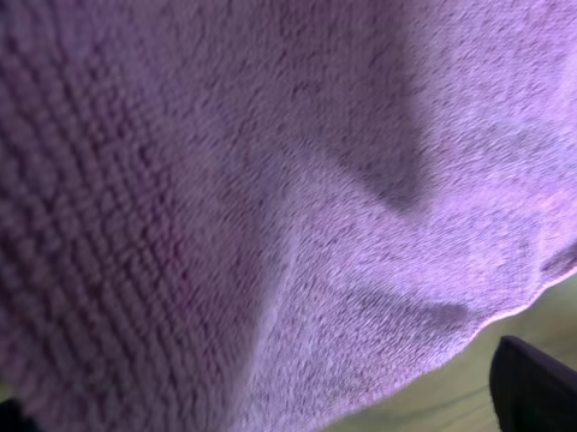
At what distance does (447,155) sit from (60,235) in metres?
0.101

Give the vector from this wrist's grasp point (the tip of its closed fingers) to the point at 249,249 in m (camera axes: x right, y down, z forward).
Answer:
(-0.016, -0.026, 0.004)

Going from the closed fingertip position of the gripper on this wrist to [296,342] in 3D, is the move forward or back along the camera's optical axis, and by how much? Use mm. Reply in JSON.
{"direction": "forward", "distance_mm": 29}

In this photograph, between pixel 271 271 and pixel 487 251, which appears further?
pixel 487 251

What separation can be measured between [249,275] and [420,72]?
69 mm

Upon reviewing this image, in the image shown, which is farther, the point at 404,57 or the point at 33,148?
the point at 404,57

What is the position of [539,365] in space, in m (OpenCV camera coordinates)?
(0.049, 0.029, 0.072)

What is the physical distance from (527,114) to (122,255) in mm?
127

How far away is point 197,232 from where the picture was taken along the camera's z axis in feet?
0.288

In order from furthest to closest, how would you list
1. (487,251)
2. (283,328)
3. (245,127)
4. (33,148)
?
(487,251) > (283,328) > (245,127) > (33,148)

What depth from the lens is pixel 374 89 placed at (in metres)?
0.097

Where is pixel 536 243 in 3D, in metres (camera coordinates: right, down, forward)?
(0.106, 0.012, 0.158)

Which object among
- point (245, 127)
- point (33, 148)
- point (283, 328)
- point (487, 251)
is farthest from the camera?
point (487, 251)

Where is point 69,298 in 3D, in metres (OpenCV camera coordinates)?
(-0.037, 0.014, 0.068)

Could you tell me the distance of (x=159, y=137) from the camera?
0.077 meters

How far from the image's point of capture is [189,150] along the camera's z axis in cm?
8.2

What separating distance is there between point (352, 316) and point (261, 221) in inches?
2.10

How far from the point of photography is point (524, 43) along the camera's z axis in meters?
0.111

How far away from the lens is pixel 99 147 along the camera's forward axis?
7.0 cm

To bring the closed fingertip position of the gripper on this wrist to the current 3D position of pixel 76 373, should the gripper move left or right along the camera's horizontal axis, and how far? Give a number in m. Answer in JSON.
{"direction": "left", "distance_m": 0.044}

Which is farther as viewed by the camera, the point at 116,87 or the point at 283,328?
the point at 283,328

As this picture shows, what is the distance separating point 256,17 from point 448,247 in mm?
99

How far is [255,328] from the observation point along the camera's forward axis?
0.109 m

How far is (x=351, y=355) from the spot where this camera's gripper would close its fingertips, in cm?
4.8

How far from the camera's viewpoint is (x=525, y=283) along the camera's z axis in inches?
6.46

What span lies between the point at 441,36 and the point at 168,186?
78mm

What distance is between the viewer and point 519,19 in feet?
0.351
